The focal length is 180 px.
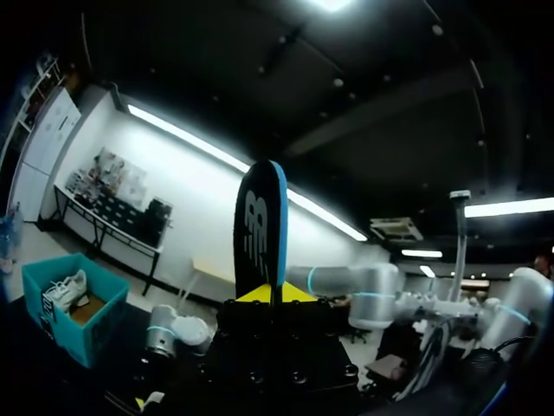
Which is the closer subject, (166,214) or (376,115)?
(376,115)

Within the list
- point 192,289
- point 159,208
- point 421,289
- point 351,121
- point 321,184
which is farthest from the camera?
point 421,289

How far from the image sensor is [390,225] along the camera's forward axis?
325.0 centimetres

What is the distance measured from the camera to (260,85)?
2.081 metres

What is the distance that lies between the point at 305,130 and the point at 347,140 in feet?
2.475

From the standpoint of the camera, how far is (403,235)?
3.421 meters

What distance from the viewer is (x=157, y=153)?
2.547 m

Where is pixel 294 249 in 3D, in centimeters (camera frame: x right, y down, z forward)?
(34.8, 75.1, 371.7)

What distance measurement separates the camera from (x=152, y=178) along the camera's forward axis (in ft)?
8.091

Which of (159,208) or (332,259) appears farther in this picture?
(332,259)

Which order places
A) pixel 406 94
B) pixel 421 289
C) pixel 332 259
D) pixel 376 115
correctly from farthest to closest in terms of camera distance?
pixel 421 289
pixel 332 259
pixel 376 115
pixel 406 94

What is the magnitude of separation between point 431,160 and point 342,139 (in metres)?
1.570

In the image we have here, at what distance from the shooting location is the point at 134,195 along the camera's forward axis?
2.232 m

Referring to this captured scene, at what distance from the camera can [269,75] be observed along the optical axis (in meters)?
1.888

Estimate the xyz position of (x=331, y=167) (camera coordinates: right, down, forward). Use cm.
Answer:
(107.5, -89.4, 345.7)

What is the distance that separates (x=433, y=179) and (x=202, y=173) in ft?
13.535

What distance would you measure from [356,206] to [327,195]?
922mm

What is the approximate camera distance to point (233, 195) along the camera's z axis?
3190 millimetres

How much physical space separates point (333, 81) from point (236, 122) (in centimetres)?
187.9

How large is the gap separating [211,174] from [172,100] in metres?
1.604

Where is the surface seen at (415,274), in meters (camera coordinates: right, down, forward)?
(5.336, 2.394, 5.352)

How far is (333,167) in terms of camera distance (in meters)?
3.441

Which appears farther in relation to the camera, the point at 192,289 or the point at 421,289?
the point at 421,289
